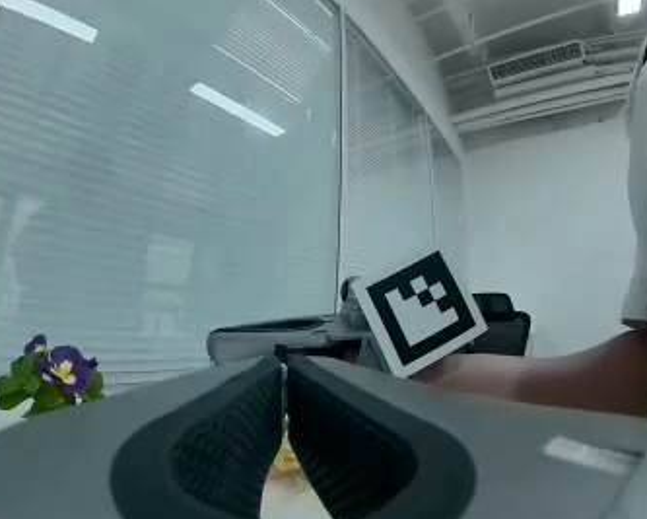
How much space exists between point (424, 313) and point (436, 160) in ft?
7.11

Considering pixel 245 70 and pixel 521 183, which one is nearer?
pixel 245 70

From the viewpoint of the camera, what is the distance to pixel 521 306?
244.6cm

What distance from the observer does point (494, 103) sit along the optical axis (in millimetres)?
2362

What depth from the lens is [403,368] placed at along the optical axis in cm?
16.6

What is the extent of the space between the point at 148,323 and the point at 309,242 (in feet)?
1.68

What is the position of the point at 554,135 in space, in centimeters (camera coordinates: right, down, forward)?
(235.8, -114.7, 241.3)

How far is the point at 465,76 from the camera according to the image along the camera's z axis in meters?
2.52

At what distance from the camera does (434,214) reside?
189.1 cm

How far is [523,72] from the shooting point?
196.7 centimetres

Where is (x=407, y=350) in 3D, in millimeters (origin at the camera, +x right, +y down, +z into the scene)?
(48, 53, 167)

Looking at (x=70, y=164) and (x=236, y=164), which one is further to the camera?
(x=236, y=164)

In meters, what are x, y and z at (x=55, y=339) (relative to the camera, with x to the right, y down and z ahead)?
(-0.448, 0.155, 0.382)

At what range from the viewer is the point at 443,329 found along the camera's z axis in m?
0.17

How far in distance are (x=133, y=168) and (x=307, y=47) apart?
0.81 meters

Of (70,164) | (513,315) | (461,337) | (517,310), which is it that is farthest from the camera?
(517,310)

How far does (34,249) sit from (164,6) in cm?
62.7

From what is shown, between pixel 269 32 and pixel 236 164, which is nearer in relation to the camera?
pixel 236 164

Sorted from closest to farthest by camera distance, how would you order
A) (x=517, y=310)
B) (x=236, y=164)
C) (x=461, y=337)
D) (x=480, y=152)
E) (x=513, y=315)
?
(x=461, y=337), (x=236, y=164), (x=513, y=315), (x=517, y=310), (x=480, y=152)

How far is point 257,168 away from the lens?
0.73m

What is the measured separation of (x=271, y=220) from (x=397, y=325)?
0.64m

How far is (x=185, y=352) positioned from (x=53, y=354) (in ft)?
1.21

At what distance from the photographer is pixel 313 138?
3.006ft
